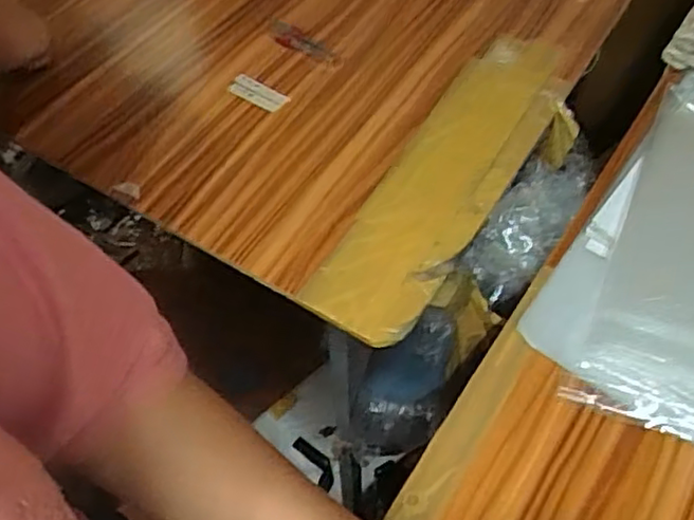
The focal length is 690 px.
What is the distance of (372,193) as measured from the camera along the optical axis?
626 millimetres

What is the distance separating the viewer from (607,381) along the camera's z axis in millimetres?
499

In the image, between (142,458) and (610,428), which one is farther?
(610,428)

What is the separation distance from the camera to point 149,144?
0.672 metres

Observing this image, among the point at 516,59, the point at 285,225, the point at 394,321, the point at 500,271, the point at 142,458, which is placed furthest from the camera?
the point at 516,59

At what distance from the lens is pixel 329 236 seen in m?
0.589

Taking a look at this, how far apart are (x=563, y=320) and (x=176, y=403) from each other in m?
0.314

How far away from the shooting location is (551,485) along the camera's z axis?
1.532 feet

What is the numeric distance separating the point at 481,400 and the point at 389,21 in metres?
0.480

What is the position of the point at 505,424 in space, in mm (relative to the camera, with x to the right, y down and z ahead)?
(114, 118, 493)

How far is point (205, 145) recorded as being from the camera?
0.669 meters

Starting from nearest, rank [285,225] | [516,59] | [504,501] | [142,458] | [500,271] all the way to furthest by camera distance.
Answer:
[142,458]
[504,501]
[285,225]
[500,271]
[516,59]

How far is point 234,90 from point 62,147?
17.4 cm

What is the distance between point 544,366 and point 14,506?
15.51 inches

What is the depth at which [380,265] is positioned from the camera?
571 mm

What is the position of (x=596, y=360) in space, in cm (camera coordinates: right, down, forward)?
(18.5, 7.5, 50.7)

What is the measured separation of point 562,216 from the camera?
2.246 ft

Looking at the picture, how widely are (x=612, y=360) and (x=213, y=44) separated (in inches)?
21.30

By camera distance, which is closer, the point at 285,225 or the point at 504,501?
the point at 504,501

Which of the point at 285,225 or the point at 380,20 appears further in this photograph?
the point at 380,20

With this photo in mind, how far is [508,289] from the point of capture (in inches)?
26.51

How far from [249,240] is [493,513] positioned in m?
0.292

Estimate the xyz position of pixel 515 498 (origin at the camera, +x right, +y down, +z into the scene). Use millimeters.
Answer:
(114, 161, 463)
